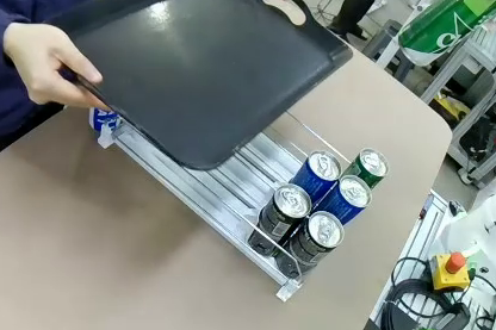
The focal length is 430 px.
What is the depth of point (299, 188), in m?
0.57
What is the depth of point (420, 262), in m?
0.96
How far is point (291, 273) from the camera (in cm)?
61.7
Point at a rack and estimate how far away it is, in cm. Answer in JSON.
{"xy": [229, 194], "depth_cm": 67.0}
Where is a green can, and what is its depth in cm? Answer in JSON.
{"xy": [370, 166], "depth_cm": 61.3}
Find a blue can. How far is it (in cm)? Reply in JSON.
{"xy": [320, 172], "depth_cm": 57.2}
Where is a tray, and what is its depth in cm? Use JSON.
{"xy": [203, 63], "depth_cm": 54.8}
